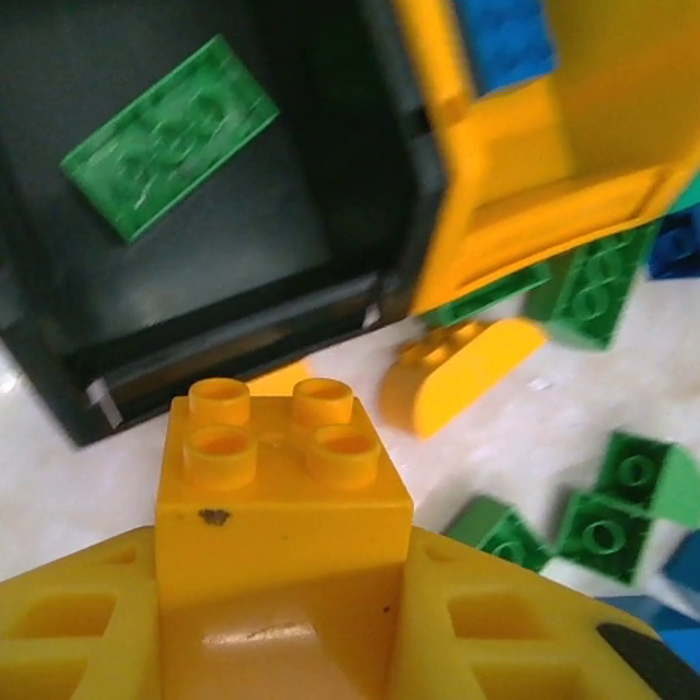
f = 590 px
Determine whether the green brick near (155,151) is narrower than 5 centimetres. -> yep
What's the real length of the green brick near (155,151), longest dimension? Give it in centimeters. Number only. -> 6.7
